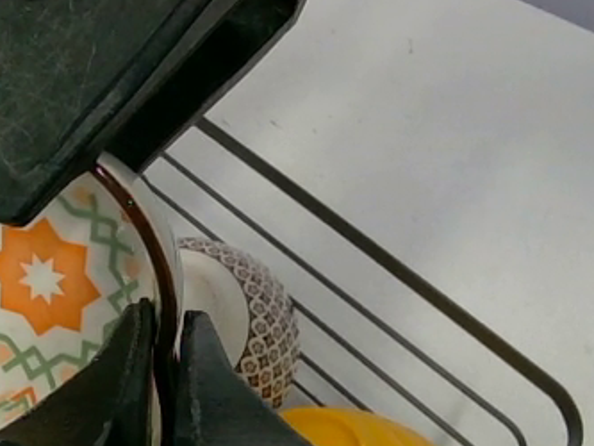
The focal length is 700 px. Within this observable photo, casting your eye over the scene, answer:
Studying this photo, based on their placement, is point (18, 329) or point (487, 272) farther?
point (487, 272)

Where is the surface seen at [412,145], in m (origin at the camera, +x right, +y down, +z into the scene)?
(0.083, -0.056, 0.526)

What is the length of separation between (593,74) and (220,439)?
59.7 cm

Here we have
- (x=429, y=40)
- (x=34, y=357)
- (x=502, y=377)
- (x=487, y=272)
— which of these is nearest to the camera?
(x=34, y=357)

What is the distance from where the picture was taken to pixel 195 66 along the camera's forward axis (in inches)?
6.57

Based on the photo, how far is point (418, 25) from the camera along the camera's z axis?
61.2 centimetres

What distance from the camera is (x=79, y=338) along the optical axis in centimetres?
15.6

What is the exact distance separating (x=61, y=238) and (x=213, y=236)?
11.59 inches

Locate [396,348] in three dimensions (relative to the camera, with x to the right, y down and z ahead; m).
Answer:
(0.058, 0.075, 0.423)

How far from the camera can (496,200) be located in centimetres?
50.6

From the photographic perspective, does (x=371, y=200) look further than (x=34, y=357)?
Yes

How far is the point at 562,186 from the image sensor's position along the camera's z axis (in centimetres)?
52.4

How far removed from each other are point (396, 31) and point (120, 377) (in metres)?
0.548

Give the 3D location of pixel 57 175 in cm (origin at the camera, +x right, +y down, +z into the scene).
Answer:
(-3.8, -0.8, 10.7)

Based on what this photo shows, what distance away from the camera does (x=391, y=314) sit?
1.433ft

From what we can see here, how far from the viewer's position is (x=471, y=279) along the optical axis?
0.462 meters

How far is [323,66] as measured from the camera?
56.4 centimetres

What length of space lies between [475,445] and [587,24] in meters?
0.438

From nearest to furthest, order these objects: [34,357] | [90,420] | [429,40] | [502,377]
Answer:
[90,420] < [34,357] < [502,377] < [429,40]

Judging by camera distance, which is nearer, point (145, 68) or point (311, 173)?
point (145, 68)

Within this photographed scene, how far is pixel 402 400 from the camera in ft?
1.325

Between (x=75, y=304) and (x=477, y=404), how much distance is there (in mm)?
309

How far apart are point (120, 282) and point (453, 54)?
1.638ft
